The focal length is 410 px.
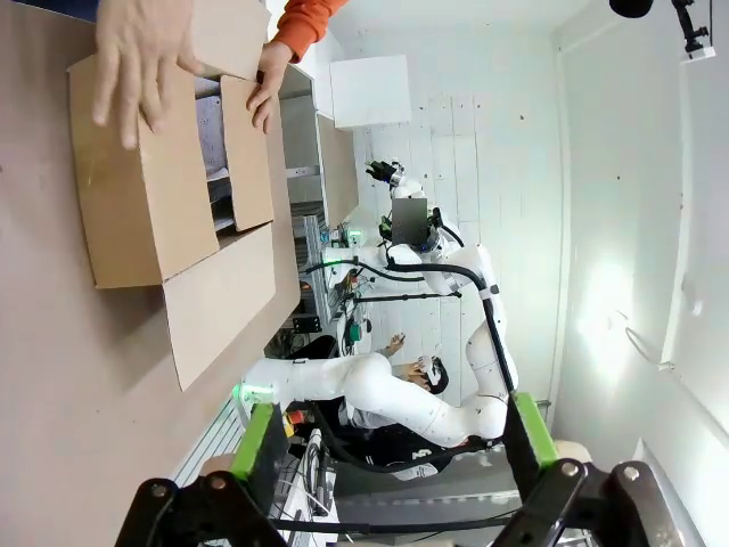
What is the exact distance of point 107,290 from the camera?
40.7 cm

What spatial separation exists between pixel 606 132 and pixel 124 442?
2.81 m

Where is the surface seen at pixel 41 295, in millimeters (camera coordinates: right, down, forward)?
(-305, 15, 306)

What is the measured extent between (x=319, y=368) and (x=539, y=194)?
2.70 m

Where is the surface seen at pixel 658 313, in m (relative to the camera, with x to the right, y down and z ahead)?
(1.636, 0.190, 1.886)

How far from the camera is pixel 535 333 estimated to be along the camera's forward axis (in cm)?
342.4

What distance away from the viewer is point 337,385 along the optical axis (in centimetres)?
100.8

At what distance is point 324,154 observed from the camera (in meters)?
1.99

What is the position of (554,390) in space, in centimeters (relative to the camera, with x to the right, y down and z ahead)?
(180.6, 105.3, 356.2)

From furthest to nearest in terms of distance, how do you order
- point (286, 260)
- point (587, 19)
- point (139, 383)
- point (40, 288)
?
1. point (587, 19)
2. point (286, 260)
3. point (139, 383)
4. point (40, 288)

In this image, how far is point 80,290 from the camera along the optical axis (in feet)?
1.19

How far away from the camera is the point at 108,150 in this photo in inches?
13.28

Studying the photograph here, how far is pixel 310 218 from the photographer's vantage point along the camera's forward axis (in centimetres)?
204.5

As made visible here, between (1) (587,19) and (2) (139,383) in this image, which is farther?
(1) (587,19)

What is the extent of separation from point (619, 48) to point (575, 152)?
1.03 meters

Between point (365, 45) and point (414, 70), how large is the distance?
1.450 feet

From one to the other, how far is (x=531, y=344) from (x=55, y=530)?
368.3 cm

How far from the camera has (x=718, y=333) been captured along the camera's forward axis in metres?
1.35

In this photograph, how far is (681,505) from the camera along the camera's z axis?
4.871 feet

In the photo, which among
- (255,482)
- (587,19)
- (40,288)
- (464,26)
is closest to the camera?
(255,482)

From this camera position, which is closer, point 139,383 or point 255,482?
point 255,482

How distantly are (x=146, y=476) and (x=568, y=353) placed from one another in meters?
3.56

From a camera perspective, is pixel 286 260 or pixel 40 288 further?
pixel 286 260
